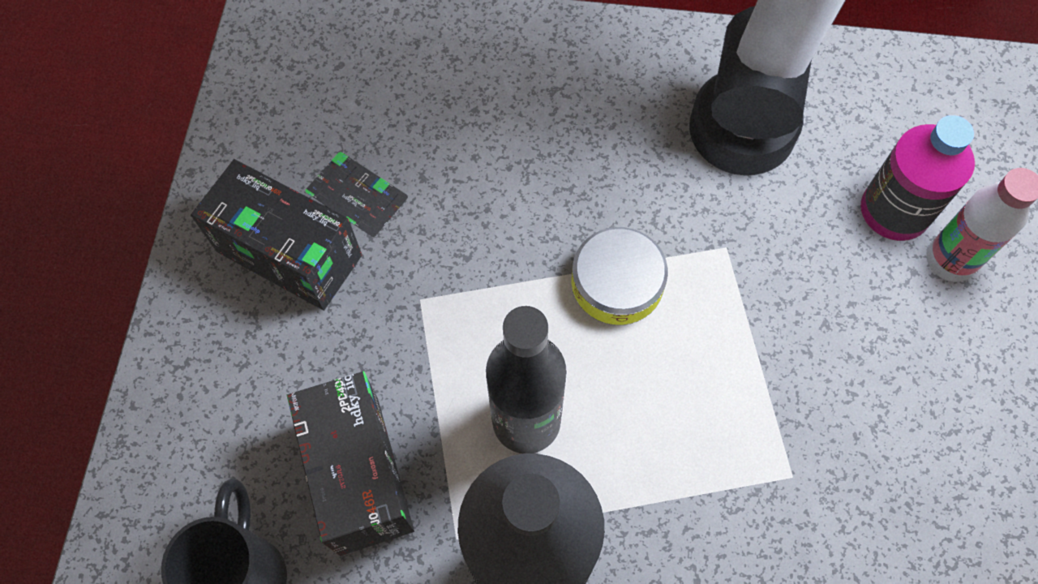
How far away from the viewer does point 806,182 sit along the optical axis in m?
0.93

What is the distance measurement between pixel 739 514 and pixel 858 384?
160 millimetres

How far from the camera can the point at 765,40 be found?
784mm

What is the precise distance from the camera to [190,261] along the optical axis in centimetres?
90.3

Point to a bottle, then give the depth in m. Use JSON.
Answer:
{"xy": [530, 523], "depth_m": 0.501}

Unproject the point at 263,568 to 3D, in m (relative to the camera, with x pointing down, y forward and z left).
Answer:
(0.206, 0.722, 0.191)

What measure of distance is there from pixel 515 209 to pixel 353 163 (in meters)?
0.17

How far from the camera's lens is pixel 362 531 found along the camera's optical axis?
73.8cm

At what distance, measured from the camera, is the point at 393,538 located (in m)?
0.80

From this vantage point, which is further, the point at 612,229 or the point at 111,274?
the point at 111,274

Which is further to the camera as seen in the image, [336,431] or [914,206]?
[914,206]

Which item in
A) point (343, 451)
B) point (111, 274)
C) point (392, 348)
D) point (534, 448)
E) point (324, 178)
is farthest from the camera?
point (111, 274)

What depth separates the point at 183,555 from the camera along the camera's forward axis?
729 millimetres

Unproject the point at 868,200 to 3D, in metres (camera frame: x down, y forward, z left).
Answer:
(-0.084, 0.895, -0.323)

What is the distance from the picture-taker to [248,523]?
78.4cm

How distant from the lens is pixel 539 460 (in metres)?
0.58

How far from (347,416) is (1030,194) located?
1.854 feet

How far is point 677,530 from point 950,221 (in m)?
0.36
